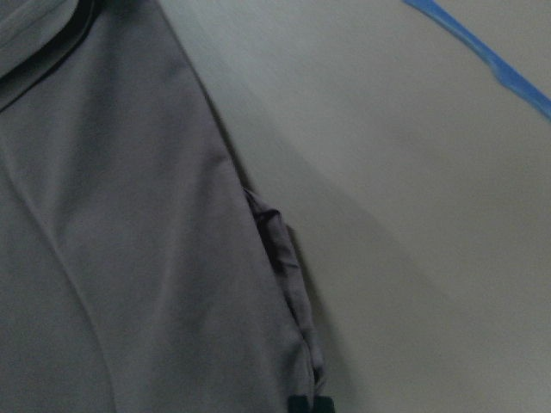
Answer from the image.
Question: How far away does the point at (47, 286) sit from the point where this was shot?
(A) 0.230 m
(B) 0.151 m
(C) 0.099 m
(D) 0.065 m
Answer: (A) 0.230 m

Question: If I'm looking through this camera, how far away is the point at (52, 250)?
(A) 0.148 m
(B) 0.231 m
Answer: (B) 0.231 m

Question: How far back from the lens is the point at (138, 364)?
(A) 0.205 m
(B) 0.343 m
Answer: (A) 0.205 m

Question: Say the depth of the point at (135, 145).
(A) 0.147 m
(B) 0.360 m
(C) 0.230 m
(D) 0.094 m
Answer: (C) 0.230 m

Question: Tell me the distance from the viewpoint to the point at (266, 239).
(A) 0.100 m
(B) 0.205 m
Answer: (B) 0.205 m

Question: Based on this photo, what's the distance between the point at (138, 364) and the point at (135, 145)?
(A) 0.120 m
(B) 0.058 m
Answer: (A) 0.120 m

Question: How far apart, point to point, are the point at (52, 250) and the point at (287, 40)?
(A) 0.180 m
(B) 0.306 m
Answer: (A) 0.180 m

